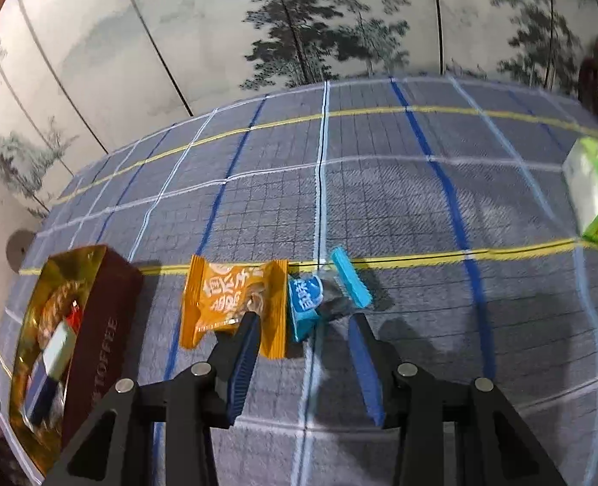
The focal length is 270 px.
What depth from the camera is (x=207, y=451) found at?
0.05 meters

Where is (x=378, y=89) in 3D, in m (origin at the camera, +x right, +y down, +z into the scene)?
(0.115, -0.225, 0.329)

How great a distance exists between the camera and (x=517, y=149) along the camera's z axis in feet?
0.66

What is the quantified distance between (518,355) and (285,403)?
144 mm

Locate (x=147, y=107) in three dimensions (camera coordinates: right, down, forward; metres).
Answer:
(-0.632, -0.563, 0.865)

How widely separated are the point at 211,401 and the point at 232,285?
3.77 inches

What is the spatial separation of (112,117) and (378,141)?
1.18m

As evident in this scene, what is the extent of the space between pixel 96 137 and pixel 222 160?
1134 millimetres

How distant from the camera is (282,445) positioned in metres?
0.12

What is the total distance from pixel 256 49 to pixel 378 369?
3.027 feet

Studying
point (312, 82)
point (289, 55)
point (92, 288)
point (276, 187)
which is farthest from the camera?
point (312, 82)

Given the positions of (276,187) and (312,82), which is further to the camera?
(312,82)

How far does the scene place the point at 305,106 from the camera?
34.1 cm

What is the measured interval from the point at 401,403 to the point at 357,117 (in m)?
0.30

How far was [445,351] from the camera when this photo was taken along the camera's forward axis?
0.13 meters

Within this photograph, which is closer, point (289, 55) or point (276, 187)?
point (276, 187)

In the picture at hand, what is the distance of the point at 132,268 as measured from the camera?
8.33 inches

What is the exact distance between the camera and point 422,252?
0.17m

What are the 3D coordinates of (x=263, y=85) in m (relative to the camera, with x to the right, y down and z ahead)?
(-0.126, -0.548, 0.803)

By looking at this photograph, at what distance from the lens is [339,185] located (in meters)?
0.22

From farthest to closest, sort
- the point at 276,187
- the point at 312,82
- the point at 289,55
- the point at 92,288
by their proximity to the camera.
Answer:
the point at 312,82 > the point at 289,55 > the point at 276,187 > the point at 92,288

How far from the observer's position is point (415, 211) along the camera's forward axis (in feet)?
0.62

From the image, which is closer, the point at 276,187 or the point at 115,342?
the point at 115,342
